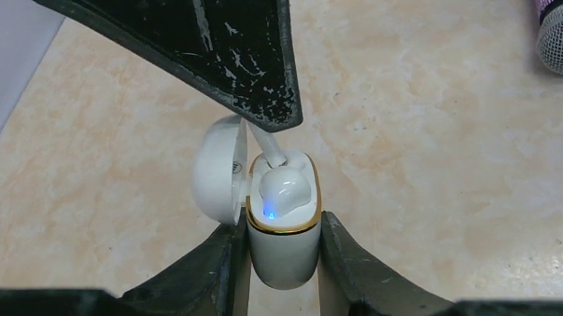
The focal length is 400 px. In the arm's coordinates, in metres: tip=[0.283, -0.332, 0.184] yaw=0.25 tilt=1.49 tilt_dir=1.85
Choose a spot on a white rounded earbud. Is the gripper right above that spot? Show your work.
White rounded earbud: pixel (286, 188)
Going straight down, the gripper lands at: (282, 222)
Error right in the image ≈ 0.014 m
Error up in the image ≈ -0.008 m (measured parallel to the ground, though from here the point appears above the landing spot)
Image right, in the arm's axes = (cos(yaw), sin(yaw)) = (cos(0.25), sin(0.25)) = (0.969, 0.247)
Image up, in the arm's axes = (-sin(yaw), cos(yaw)) = (-0.247, 0.969)
Move = error right * image right + error up * image up = 0.014 * (0.969, 0.247) + (-0.008) * (-0.247, 0.969) = (0.016, -0.004) m
Target = tip + move = (0.283, -0.332) + (0.016, -0.004) = (0.299, -0.336) m
Distance to move = sqrt(0.016^2 + (-0.004)^2) = 0.016 m
Lined up (within 0.02 m)? 0.016 < 0.02, so yes
